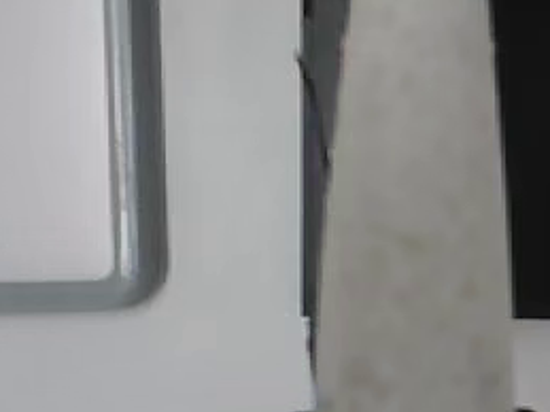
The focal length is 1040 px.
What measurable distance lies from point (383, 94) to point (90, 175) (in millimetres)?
186

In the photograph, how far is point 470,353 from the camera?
3.38 inches

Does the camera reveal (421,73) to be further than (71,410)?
No

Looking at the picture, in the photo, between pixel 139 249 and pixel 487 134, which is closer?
pixel 487 134

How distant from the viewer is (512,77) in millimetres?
246

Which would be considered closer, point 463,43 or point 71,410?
point 463,43

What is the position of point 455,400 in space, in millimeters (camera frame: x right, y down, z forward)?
(15, 16, 85)

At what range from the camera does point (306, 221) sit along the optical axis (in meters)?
0.260

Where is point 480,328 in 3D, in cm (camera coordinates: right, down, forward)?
(1.7, 1.0, 8.7)

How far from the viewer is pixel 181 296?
270 mm

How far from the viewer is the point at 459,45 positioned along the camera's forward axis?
9.3cm

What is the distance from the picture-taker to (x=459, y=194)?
8.9cm

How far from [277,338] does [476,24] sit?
17.6 centimetres

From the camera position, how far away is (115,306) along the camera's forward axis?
269 mm

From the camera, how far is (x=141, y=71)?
0.269 meters

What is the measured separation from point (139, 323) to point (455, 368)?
7.67 inches

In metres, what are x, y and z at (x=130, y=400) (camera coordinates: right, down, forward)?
(-0.037, 0.050, 0.274)

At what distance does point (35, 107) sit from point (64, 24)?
0.071 feet

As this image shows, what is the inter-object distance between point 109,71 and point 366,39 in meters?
0.181

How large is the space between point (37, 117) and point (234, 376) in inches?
3.18

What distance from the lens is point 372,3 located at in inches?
3.75
